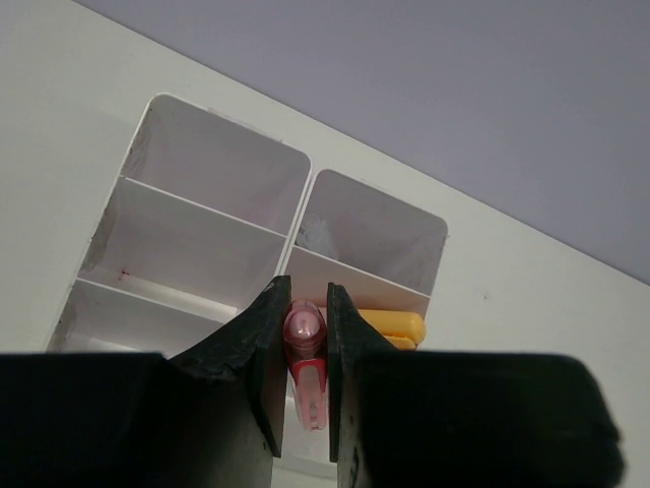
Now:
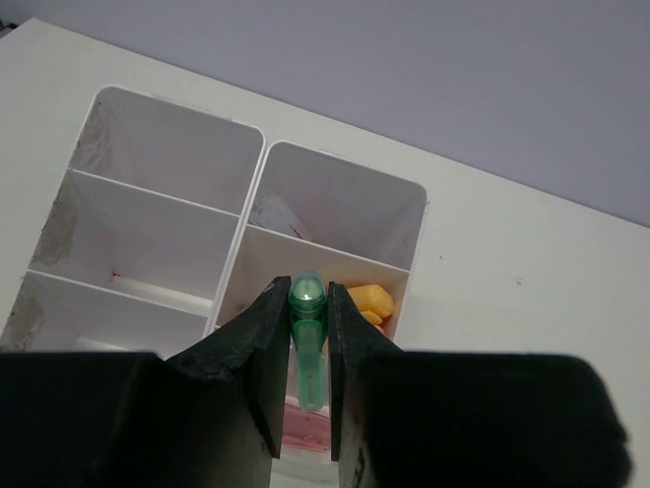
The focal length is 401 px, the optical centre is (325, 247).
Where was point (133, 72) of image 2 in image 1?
[129, 51]
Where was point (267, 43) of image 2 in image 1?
[277, 44]
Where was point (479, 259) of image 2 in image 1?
[455, 275]
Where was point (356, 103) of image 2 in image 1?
[354, 114]
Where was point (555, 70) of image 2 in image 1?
[536, 114]
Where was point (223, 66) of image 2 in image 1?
[226, 59]
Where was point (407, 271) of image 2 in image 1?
[428, 297]
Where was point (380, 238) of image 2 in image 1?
[392, 259]
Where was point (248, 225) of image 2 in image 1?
[294, 246]
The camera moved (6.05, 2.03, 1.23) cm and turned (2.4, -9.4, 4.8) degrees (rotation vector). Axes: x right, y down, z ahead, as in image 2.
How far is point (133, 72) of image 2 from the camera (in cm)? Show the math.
In image 1: (129, 51)
Lens distortion: small
Corrected for the turn = (129, 51) rotated by (-2.4, 9.4, -4.8) degrees = (194, 96)
Parallax in x = 194 − 133 = 61 px
Pixels from centre = 194 − 325 = -131 px
Depth = (focal length × move right − pixels from centre × move ahead) / parallax = (401 × 6.05 − (-131) × 1.23) / 61 = (2426.05 − (-161.13)) / 61 = 2587.18 / 61 = 42.4 cm
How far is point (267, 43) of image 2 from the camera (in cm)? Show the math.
In image 1: (277, 44)
Lens distortion: small
Corrected for the turn = (277, 44) rotated by (-2.4, 9.4, -4.8) degrees = (328, 68)
Parallax in x = 328 − 267 = 61 px
Pixels from centre = 328 − 325 = 3 px
Depth = (focal length × move right − pixels from centre × move ahead) / parallax = (401 × 6.05 − 3 × 1.23) / 61 = (2426.05 − 3.69) / 61 = 2422.36 / 61 = 39.7 cm
